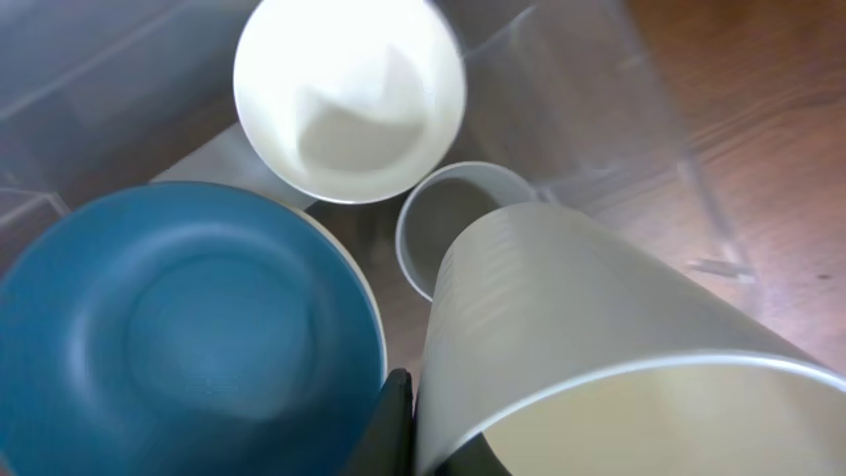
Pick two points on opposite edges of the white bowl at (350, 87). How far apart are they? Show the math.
Real span ≈ 12.5 cm
Edge pixels: (235, 101), (464, 101)
Span in the image = 464 - 235 = 229 px
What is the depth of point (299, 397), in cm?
28.0
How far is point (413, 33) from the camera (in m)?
0.237
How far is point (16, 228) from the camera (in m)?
0.278
